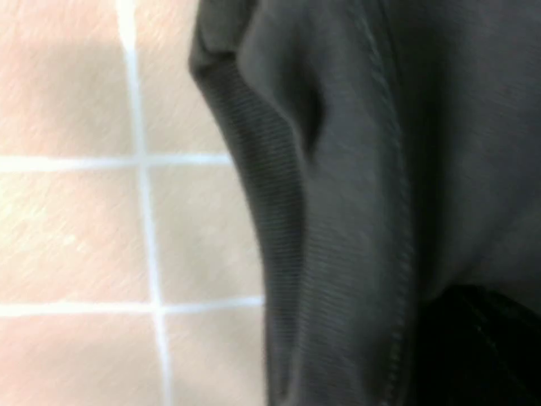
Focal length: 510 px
Q1. Is the spot at pixel 480,63 nearer the camera than the spot at pixel 137,159 is? (Y/N)
A1. Y

Q2. Determine whether the spot at pixel 35,120 or the spot at pixel 471,305 is closer to the camera.
A2. spot at pixel 471,305

Q3. Report the depth value at the spot at pixel 47,79. I need it in centimetres. Number only.
A3. 11.4

Q4. Estimate the true distance between the spot at pixel 137,159 and the spot at pixel 47,79. I need it in centimetres. Number only.
A4. 2.6

Q5. Which is the far one, the spot at pixel 114,147 or the spot at pixel 468,195?
A5. spot at pixel 114,147

